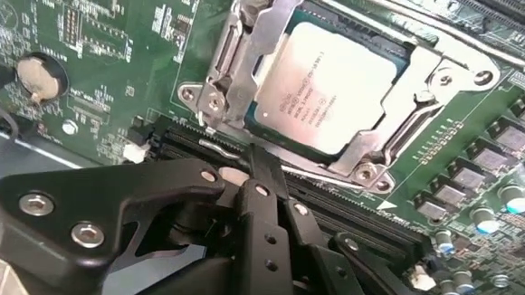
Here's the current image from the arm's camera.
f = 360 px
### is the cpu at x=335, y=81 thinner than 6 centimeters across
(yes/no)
yes

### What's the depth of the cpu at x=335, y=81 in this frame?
12.8 centimeters

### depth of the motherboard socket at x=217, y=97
14.5 centimeters

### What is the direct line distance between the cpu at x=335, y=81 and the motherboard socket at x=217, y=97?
4.6 centimeters

